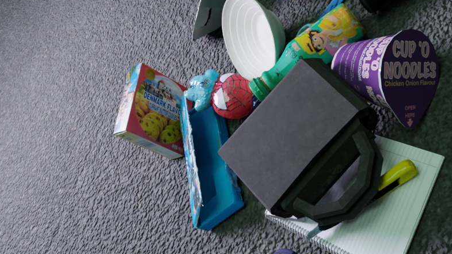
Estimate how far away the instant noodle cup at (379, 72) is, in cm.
77.5
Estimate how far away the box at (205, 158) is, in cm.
93.4
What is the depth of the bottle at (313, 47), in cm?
88.3
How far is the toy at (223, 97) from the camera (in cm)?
96.5
